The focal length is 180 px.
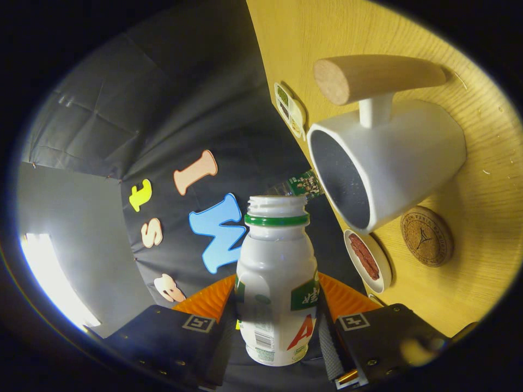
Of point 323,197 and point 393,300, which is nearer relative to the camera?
point 393,300

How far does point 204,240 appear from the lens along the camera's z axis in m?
0.784

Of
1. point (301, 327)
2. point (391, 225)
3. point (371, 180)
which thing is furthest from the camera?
point (391, 225)

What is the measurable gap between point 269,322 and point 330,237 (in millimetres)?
631

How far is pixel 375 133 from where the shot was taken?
0.198ft

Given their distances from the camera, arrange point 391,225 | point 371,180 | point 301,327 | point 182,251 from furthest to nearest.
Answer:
point 182,251 → point 391,225 → point 301,327 → point 371,180

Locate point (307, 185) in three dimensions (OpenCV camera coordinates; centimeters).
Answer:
(9.7, -2.8, 37.1)

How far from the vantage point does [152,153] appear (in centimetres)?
91.8

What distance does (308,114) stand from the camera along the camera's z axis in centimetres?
37.5

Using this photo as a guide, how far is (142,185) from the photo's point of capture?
3.071 ft

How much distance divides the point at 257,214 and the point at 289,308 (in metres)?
0.069

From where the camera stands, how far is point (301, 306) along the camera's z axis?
8.7 centimetres

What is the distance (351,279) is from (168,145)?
1192 mm

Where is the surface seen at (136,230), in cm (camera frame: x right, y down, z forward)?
(-82.1, 23.6, 93.0)

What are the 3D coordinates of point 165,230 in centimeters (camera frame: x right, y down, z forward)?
(-52.2, 20.2, 85.4)

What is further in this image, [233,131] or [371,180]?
[233,131]

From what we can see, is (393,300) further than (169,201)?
No

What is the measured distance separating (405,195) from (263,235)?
0.078 metres

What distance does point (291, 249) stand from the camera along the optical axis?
0.095 m

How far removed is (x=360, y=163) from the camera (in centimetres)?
6.1

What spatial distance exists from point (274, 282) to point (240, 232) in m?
0.674

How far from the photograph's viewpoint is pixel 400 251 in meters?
0.219

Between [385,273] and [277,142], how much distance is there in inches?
27.44
